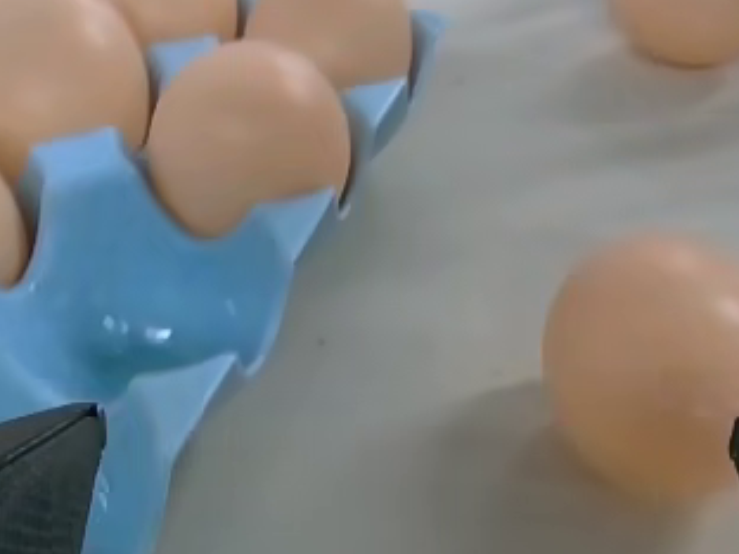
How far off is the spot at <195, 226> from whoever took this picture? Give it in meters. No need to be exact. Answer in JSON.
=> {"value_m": 0.18}
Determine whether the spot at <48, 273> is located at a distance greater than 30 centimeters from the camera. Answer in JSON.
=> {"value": false}
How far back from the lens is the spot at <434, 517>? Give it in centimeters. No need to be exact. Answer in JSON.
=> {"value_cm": 16}
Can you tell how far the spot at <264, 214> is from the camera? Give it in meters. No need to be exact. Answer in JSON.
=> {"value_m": 0.17}
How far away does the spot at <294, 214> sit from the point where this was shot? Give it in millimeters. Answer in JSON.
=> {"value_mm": 172}
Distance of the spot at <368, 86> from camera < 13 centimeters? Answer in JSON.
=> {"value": false}
